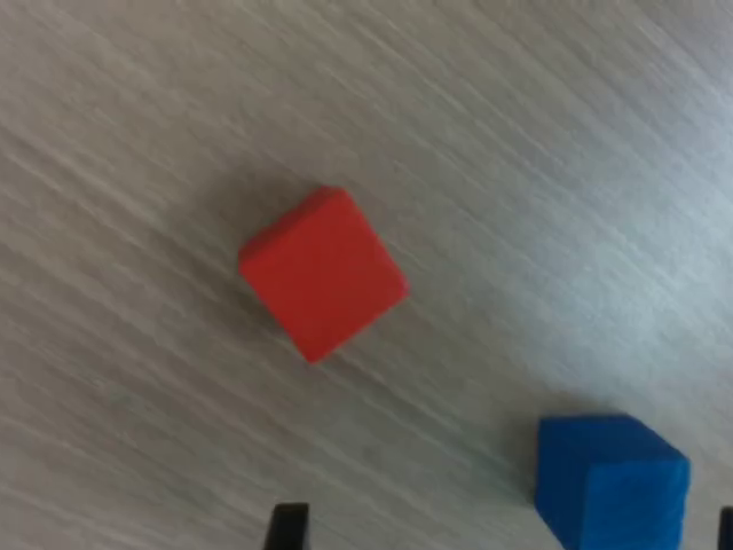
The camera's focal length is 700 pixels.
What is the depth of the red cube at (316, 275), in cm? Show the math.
Physical size ≈ 2.5 cm
Edge pixels: (270, 311), (374, 233)
Apparent size = √((374 - 270)² + (311 - 233)²) = 130 px
Depth = focal length × physical size / apparent size = 700 × 2.5 / 130 = 13.5 cm
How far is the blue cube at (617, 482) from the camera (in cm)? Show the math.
Physical size ≈ 3.5 cm
Edge pixels: (537, 482), (688, 482)
Apparent size = 688 - 537 = 151 px
Depth = focal length × physical size / apparent size = 700 × 3.5 / 151 = 16.2 cm
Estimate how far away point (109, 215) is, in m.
0.151
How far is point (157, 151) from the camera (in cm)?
15.0
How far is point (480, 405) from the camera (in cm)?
17.5
